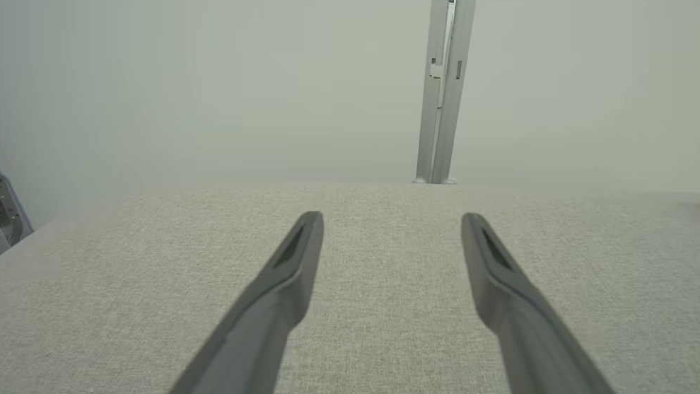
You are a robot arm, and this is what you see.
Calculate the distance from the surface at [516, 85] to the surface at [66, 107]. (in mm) about 977 mm
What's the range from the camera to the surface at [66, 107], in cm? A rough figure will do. about 79 cm
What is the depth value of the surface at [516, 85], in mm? about 700 mm
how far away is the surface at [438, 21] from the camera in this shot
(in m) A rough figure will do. about 0.66 m
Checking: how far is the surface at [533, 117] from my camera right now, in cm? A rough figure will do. about 73 cm
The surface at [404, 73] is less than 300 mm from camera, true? no
